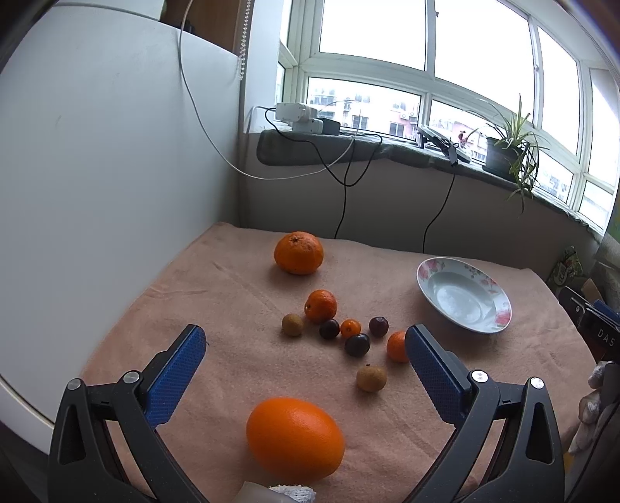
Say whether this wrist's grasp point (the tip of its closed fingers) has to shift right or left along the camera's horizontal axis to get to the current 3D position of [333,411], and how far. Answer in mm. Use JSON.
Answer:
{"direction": "right", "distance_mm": 26}

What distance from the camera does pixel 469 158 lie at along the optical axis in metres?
0.682

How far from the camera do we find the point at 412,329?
0.099 metres

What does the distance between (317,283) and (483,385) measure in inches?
11.71

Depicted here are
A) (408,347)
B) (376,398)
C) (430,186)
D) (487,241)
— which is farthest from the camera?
(487,241)

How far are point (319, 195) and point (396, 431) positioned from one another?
1.655 feet

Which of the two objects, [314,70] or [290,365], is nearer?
[290,365]

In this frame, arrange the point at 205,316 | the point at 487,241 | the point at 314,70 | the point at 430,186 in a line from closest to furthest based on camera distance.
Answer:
1. the point at 205,316
2. the point at 430,186
3. the point at 487,241
4. the point at 314,70

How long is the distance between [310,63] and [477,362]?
135.9 cm

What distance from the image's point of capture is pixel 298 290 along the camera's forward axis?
0.332 metres

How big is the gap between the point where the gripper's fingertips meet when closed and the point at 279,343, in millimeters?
137

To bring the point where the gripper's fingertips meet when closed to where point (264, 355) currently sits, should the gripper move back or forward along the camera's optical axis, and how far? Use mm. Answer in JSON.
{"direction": "forward", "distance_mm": 102}

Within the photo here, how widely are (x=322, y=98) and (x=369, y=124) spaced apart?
0.302 meters

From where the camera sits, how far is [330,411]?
183 millimetres

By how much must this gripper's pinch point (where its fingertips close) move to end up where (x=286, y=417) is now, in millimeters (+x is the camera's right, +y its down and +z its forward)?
(-12, 71, 0)

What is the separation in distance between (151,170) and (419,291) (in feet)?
1.411

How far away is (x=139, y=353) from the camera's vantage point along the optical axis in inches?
7.96

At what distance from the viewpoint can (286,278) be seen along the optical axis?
0.352 metres

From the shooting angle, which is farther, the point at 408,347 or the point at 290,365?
the point at 290,365

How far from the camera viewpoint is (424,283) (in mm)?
326

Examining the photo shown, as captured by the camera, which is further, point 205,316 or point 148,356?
point 205,316

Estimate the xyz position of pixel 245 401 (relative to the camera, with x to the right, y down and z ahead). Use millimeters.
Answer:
(-55, 132, 184)

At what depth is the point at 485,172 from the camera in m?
0.472

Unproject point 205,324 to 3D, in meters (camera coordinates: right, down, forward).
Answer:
(-0.119, 0.080, 0.259)

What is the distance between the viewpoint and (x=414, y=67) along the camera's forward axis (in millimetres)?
876

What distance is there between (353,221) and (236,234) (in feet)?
0.945

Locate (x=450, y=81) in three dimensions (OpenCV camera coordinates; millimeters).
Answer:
(820, -997, 882)
